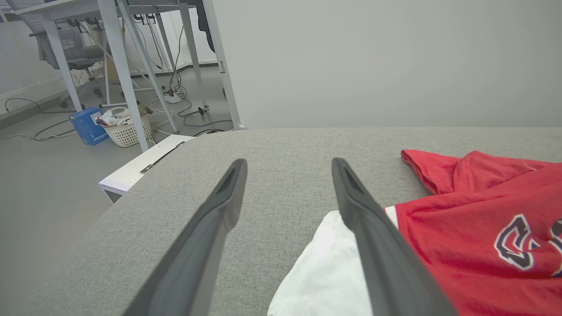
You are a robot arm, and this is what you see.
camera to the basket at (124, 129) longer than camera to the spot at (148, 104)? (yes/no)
No.

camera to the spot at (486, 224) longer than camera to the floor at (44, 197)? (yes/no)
No.

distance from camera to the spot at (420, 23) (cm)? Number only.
46.9

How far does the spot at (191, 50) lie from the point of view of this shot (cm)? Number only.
136.2

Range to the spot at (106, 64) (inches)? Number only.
74.3

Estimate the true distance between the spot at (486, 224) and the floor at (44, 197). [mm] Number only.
1499

